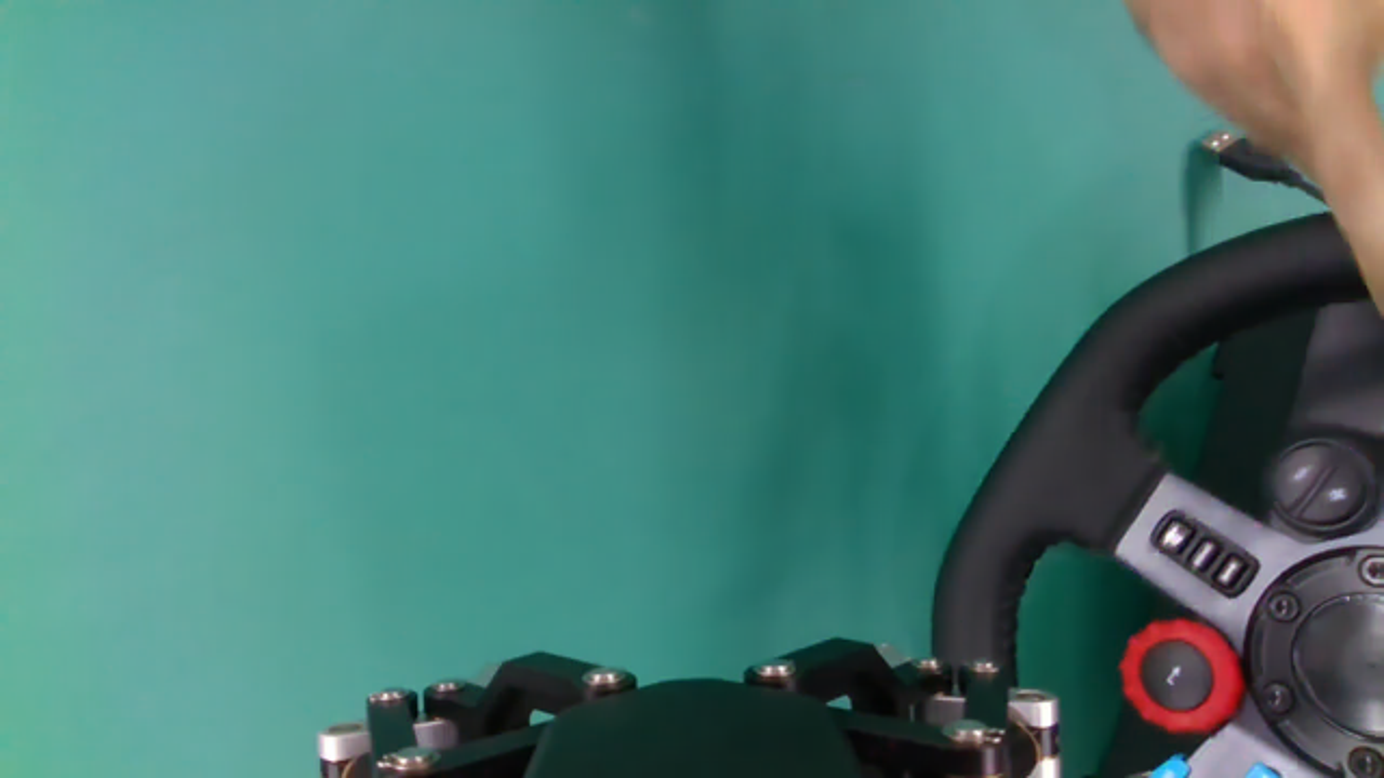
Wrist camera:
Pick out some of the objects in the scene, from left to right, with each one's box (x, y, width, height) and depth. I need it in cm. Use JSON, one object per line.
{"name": "black steering wheel", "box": [934, 214, 450, 564], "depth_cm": 34.4}
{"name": "black USB cable", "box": [1202, 132, 124, 71], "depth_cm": 43.6}

